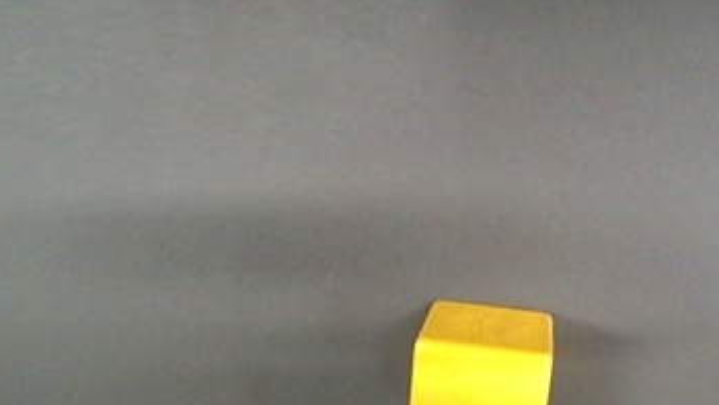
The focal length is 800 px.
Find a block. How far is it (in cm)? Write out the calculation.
Position in the image: (483, 358)
Opposite edges: (413, 382), (547, 396)
Size in the image = sqrt((547 - 413)**2 + (396 - 382)**2) = 135 px
True size ~ 4.7 cm
Distance = focal length * true size / size in the image = 800 * 4.7 / 135 = 27.9 cm
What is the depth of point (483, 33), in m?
0.302
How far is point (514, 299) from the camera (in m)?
0.322
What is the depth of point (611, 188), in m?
0.311
